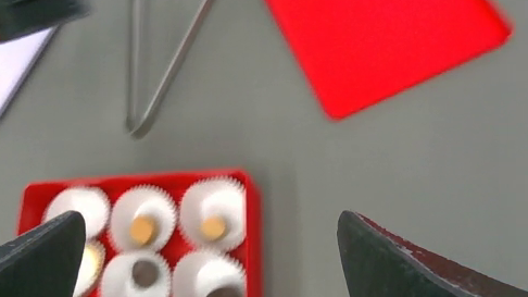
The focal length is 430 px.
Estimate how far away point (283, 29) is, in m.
0.491
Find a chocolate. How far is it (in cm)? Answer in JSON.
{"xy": [145, 274], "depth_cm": 43.2}
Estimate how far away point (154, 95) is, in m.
0.515
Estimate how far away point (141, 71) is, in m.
0.531
